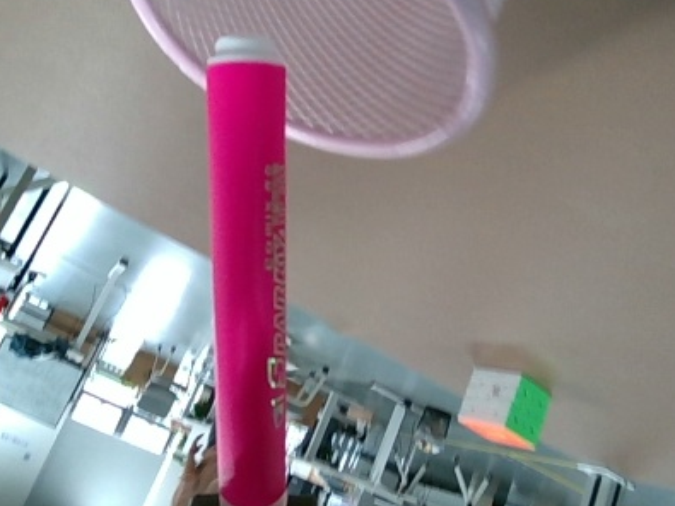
So which is further, the pink cup at pixel x=426, y=122 or the pink marker at pixel x=250, y=294?

The pink cup is the more distant one.

So which is further, the spot at x=612, y=255 or the spot at x=598, y=117?

The spot at x=612, y=255 is the more distant one.

So which is further, the spot at x=199, y=219 or the spot at x=243, y=235?

The spot at x=199, y=219 is the more distant one.

So which is further, the spot at x=332, y=123 or the spot at x=566, y=359?

The spot at x=566, y=359 is the more distant one.

Find the distance between the spot at x=561, y=414 and the camera.

The depth is 795 mm.

What's the spatial distance between the pink cup at pixel x=426, y=122 and the pink marker at pixel x=250, y=294?

It comes to 80 mm.

Roughly how far is the spot at x=332, y=123 from the spot at x=612, y=255 in the actual scene?

They're about 271 mm apart.

